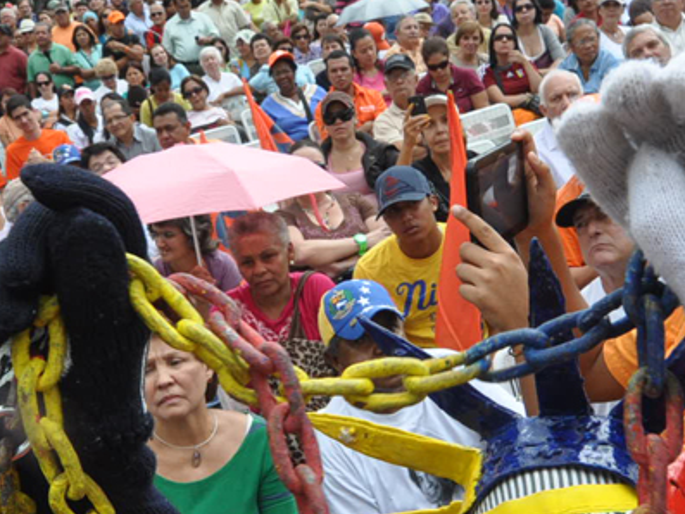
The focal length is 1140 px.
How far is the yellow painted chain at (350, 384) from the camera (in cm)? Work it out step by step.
Endpoints: (130, 267), (475, 377)
Real span ≈ 38.1 cm
Span in the image = √((475 − 130)² + (377 − 267)²) = 362 px
Distance = focal length × real span ÷ span in the image = 1140 × 38.1 ÷ 362 = 120.0 cm
